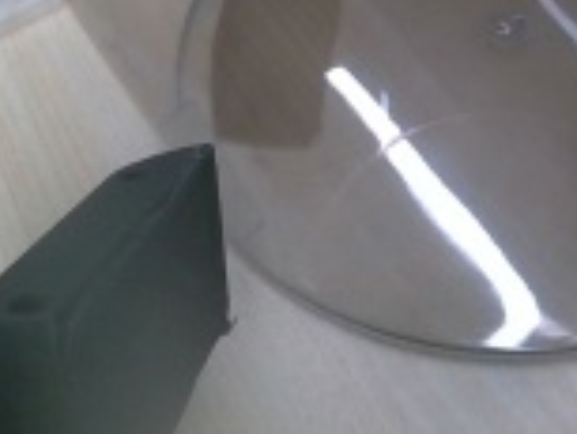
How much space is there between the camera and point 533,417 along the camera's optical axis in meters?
0.13

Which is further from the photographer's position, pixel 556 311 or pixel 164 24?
pixel 164 24

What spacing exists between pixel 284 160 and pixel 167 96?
0.104 feet

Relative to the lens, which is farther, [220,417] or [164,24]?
[164,24]

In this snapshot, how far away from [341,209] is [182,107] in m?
0.04

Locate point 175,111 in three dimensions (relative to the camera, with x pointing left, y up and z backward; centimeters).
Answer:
(2.2, 2.2, -17.2)

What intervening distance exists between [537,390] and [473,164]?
0.04m

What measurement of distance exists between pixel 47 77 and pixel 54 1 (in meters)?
0.02

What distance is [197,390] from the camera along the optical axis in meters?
0.14

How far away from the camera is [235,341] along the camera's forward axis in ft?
0.48

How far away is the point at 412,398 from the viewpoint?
0.14 metres

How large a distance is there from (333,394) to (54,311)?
0.251 feet

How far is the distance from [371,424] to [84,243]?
70 mm

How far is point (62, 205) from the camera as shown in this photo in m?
0.17

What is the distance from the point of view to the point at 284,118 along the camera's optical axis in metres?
0.16

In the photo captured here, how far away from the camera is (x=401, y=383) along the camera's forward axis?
0.14 m

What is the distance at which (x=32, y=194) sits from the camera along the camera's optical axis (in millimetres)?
171

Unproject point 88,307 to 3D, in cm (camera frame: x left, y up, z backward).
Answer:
(1.5, -0.7, -7.1)

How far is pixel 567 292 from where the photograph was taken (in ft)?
0.41

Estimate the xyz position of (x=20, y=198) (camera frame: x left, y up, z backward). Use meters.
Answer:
(0.050, 0.004, -0.171)
